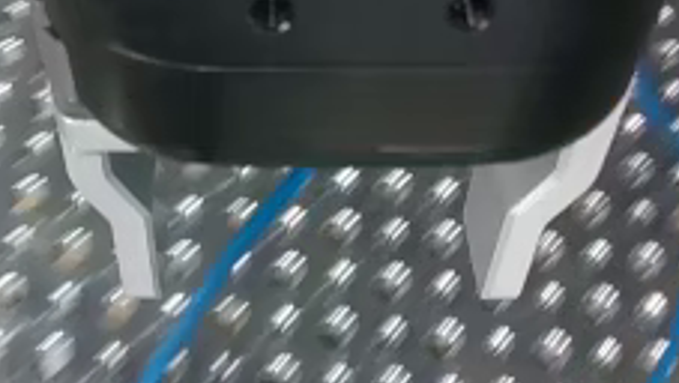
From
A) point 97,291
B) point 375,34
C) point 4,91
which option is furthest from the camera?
point 4,91

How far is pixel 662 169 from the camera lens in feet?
0.91

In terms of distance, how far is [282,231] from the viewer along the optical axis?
0.801 feet

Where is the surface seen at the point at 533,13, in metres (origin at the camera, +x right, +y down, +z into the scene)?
(0.016, -0.015, 0.080)

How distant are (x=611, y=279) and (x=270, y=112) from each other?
190mm

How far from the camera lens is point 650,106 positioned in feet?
0.94

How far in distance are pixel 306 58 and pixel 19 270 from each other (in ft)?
0.54

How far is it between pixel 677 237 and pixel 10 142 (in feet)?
0.61

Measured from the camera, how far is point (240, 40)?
0.08 metres

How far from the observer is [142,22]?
8.0 centimetres

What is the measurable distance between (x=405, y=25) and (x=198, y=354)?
0.16m

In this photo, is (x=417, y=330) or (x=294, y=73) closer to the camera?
(x=294, y=73)

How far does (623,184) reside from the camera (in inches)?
10.70

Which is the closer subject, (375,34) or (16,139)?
(375,34)

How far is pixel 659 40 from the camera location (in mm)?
300

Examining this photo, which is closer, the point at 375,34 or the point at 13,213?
the point at 375,34

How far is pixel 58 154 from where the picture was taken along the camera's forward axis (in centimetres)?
24.2

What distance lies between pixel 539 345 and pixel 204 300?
0.09 m

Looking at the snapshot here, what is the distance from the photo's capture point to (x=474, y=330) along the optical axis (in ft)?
0.79

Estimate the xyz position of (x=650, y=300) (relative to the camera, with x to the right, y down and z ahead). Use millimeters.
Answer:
(84, 30, 255)

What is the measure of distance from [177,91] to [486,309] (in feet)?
0.57

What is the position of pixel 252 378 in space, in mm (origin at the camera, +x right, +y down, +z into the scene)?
(-21, 47, 223)

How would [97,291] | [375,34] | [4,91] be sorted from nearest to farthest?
[375,34], [97,291], [4,91]
